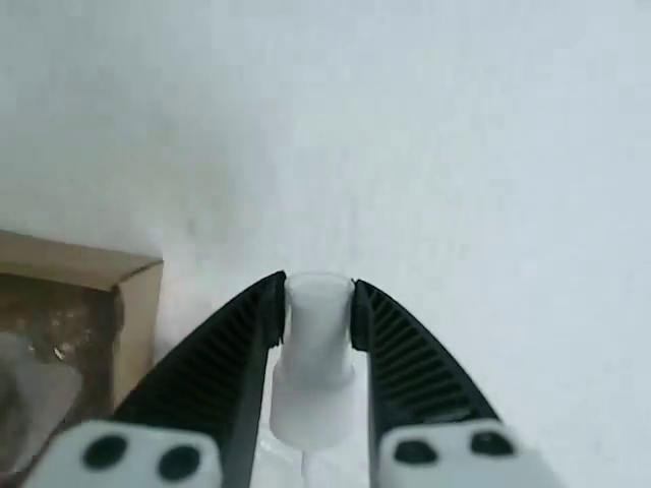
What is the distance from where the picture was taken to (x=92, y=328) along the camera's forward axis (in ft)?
0.602

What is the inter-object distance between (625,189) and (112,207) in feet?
0.695

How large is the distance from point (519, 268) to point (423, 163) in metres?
0.060

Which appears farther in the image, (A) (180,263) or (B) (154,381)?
(A) (180,263)

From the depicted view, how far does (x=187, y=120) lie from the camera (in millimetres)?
186

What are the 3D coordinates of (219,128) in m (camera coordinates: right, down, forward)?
(-0.041, -0.044, 0.186)

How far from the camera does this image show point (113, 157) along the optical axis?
0.186 metres

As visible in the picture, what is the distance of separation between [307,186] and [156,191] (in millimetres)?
62

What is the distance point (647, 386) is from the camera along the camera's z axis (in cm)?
20.3

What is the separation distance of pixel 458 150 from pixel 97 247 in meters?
0.153

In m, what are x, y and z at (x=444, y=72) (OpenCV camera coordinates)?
(0.050, -0.067, 0.186)

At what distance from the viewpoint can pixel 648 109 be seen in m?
0.190

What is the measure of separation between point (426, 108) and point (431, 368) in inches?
4.74

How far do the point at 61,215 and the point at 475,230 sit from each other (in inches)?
6.68

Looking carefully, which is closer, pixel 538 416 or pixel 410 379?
pixel 410 379

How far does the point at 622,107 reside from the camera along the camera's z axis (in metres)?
0.190

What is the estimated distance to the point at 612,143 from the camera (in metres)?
0.191

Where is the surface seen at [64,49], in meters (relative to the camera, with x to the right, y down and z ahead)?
(-0.100, -0.074, 0.182)

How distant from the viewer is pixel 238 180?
0.188 m

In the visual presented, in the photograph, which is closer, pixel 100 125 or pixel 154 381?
pixel 154 381

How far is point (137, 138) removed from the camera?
186 mm
